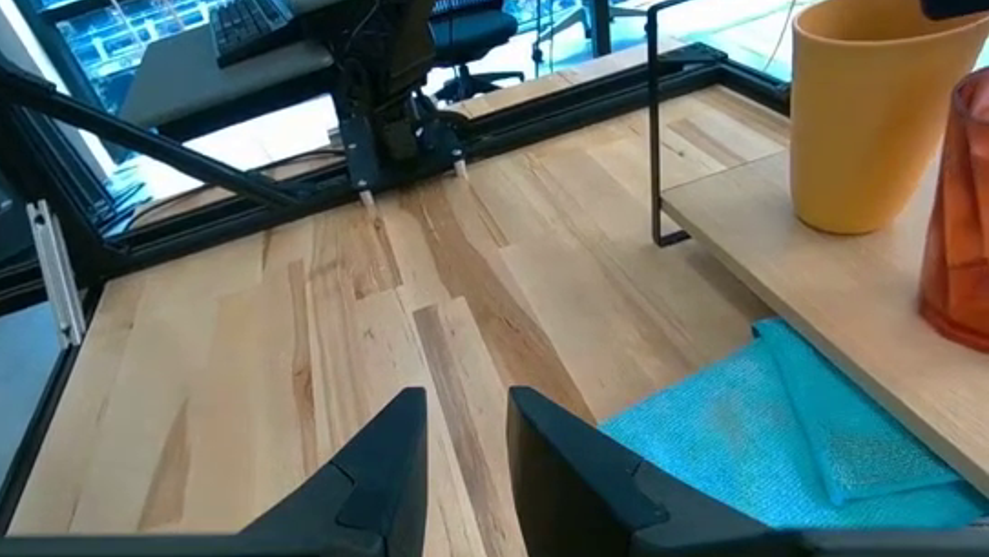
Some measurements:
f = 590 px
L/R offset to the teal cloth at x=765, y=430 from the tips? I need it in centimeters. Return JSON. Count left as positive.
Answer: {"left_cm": -17}
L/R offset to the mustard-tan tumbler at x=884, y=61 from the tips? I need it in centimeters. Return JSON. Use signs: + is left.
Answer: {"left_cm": -22}
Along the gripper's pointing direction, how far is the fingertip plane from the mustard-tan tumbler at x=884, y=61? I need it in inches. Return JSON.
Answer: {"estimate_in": 9}
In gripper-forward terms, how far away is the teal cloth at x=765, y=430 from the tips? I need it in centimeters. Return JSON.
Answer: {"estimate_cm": 18}
